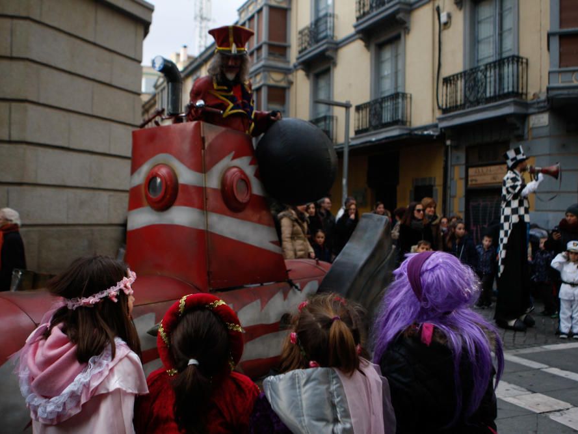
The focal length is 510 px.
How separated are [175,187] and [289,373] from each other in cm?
200

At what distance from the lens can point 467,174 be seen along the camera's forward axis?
15417mm

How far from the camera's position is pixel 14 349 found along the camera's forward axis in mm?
2240

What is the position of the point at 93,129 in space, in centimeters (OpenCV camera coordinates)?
(-322, -144, 843)

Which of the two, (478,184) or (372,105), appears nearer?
(478,184)

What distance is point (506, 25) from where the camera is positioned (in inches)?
559

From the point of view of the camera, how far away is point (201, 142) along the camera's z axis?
3362 millimetres

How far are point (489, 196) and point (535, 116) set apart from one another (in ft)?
8.38

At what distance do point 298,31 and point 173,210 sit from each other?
22.1 metres

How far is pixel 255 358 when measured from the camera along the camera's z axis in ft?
11.4

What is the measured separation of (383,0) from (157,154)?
657 inches

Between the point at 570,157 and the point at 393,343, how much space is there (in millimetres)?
12625

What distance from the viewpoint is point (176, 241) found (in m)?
3.36

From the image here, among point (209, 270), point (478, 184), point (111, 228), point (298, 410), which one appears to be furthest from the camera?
point (478, 184)

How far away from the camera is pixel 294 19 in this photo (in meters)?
24.6

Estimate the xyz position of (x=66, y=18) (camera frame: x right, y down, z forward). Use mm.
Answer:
(-3437, -3064, 7916)

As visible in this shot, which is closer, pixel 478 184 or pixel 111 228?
pixel 111 228

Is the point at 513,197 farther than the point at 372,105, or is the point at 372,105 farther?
the point at 372,105

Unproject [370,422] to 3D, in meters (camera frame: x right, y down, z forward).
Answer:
(0.26, 0.66, 1.66)

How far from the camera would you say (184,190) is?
3.35m

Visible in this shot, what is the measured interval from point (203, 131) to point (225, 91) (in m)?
0.64

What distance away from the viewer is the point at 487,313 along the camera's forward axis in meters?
8.17

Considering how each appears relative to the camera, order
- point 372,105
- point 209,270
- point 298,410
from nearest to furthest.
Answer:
point 298,410
point 209,270
point 372,105
